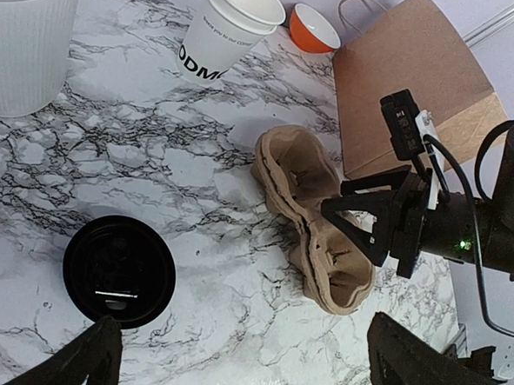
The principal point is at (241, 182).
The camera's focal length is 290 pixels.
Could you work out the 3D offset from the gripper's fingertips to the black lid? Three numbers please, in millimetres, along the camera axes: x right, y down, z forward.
-102, 14, 129
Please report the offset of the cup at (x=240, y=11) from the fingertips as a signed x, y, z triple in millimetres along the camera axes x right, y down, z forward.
-2, -211, 149
